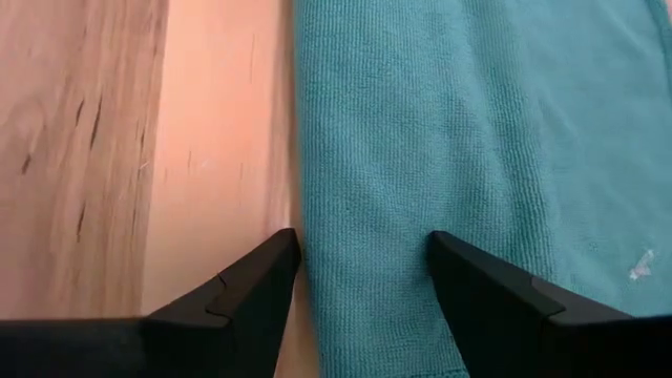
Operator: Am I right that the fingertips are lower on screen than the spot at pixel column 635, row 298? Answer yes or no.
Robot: No.
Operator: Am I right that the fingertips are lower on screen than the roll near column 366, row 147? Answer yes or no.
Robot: Yes.
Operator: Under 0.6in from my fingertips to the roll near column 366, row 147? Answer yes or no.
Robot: No.
